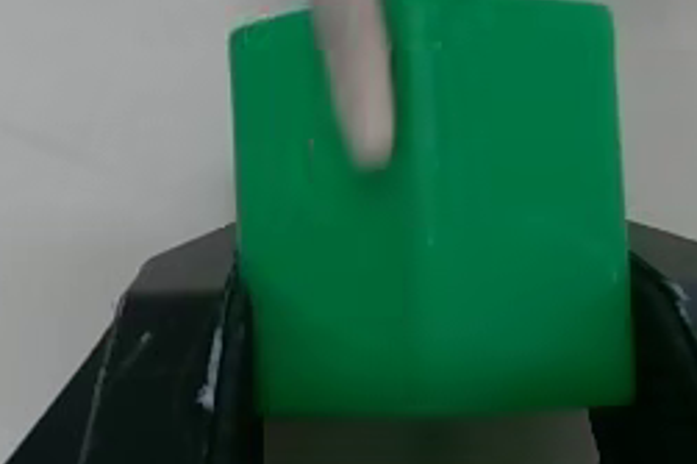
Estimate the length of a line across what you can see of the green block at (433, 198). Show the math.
Physical size ≈ 2.8 cm
Edges: (240, 208), (620, 190)
Size in pixels = √((620 − 240)² + (208 − 190)²) = 380 px
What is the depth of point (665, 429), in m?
0.074
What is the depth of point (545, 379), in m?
0.074
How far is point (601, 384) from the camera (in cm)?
7.6
